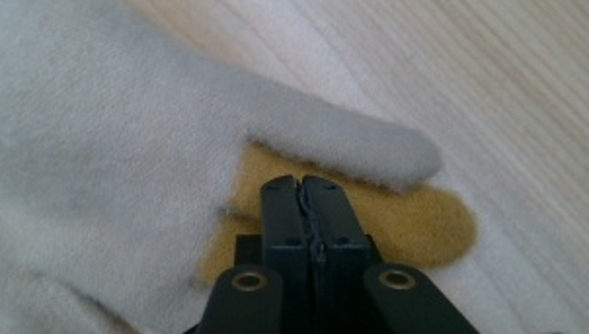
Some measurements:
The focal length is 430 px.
Q1. What's the range from the camera to the surface at 568,176?
A1. Close to 12.6 centimetres.

Q2. In this picture, how far from the camera is the surface at 496,133?
A2. Roughly 12.7 centimetres from the viewpoint.

Q3. Which of the surface at 178,329 and the surface at 229,2 is at the greater distance from the camera?
A3. The farther one is the surface at 229,2.

Q4. How far away from the viewer does the surface at 266,239 sit?
A4. It's about 7.7 centimetres away.

Q5. Can you tell how far the surface at 211,12 is from the camera?
A5. I'd say 13.0 centimetres.

